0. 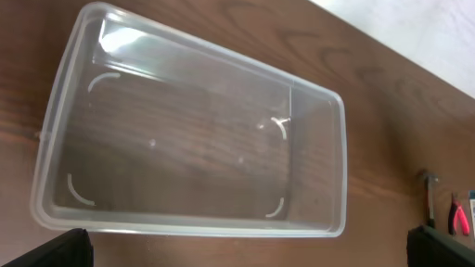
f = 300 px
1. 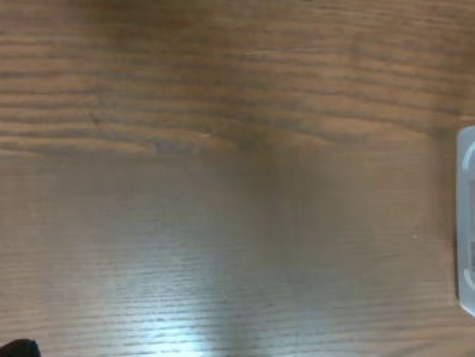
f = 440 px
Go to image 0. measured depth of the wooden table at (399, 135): 63.2cm
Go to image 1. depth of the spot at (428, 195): 36.1cm
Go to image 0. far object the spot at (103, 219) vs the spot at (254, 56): The spot at (254, 56)
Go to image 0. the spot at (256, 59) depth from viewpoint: 46.9cm
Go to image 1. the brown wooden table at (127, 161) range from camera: 33.3cm
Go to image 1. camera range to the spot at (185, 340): 34.6cm
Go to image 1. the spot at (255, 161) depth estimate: 34.3cm
